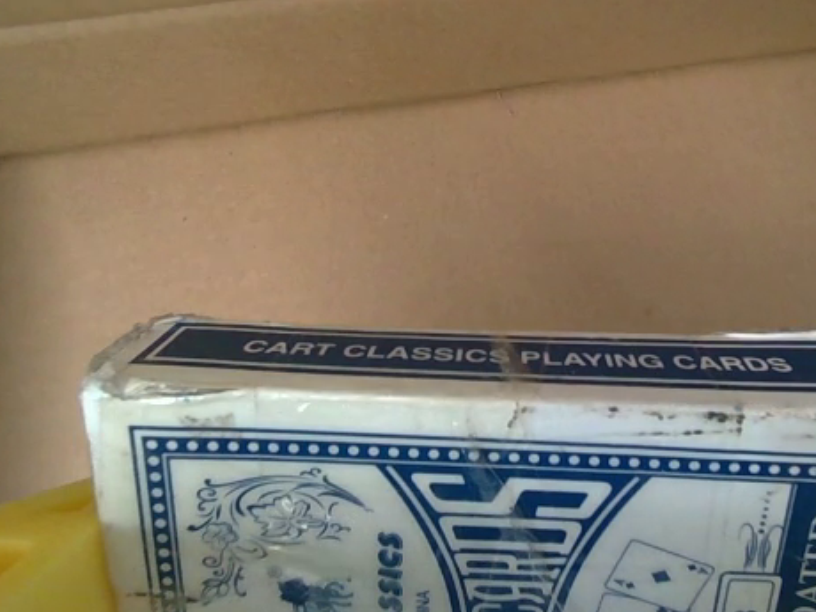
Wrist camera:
Operator: Which way, right or left, should the robot turn its wrist to bring the plain brown cardboard paper box at column 726, row 55 to the middle of the picture?
Robot: right
Operator: If a printed copy of the photo were rotated by 180 degrees twice, where would the plain brown cardboard paper box at column 726, row 55 be, right or left?
Robot: right
